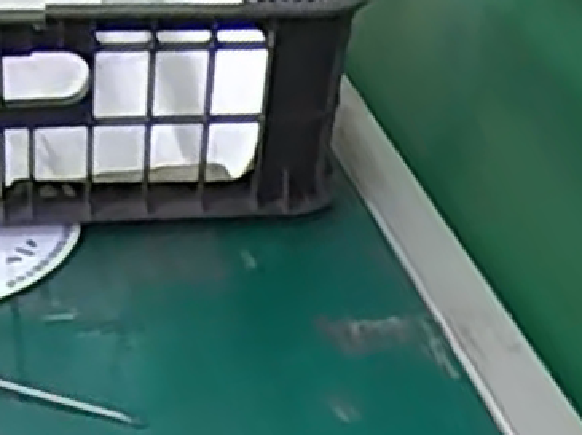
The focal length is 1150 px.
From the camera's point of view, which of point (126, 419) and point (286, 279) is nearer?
point (126, 419)

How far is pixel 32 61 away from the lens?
58.6 centimetres

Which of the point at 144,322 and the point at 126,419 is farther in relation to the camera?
the point at 144,322

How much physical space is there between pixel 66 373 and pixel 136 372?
1.35 inches

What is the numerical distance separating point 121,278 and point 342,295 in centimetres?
11.9

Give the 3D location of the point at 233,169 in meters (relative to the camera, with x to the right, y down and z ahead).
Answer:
(-0.033, -0.028, 0.668)

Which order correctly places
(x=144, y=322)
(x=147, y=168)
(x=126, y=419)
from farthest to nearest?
1. (x=147, y=168)
2. (x=144, y=322)
3. (x=126, y=419)

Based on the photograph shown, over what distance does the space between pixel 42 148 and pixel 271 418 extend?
233 millimetres

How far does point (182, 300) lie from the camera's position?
608 millimetres

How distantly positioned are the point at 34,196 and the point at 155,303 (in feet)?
0.34

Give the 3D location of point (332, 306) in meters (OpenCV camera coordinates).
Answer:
(0.021, 0.047, 0.622)

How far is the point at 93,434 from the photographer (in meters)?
0.53

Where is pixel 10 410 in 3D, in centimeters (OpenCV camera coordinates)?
(-13.1, 9.1, 53.3)

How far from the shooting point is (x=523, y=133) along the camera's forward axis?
6.135 feet

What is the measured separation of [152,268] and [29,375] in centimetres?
10.5

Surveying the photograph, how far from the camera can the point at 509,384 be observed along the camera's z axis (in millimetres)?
594

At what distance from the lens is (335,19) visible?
0.61m

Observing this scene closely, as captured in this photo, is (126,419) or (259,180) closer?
(126,419)

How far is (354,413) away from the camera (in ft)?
1.84

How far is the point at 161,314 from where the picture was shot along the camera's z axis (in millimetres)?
598

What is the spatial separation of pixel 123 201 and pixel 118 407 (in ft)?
0.50

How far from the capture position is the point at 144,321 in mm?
594

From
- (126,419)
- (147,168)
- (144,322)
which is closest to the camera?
(126,419)
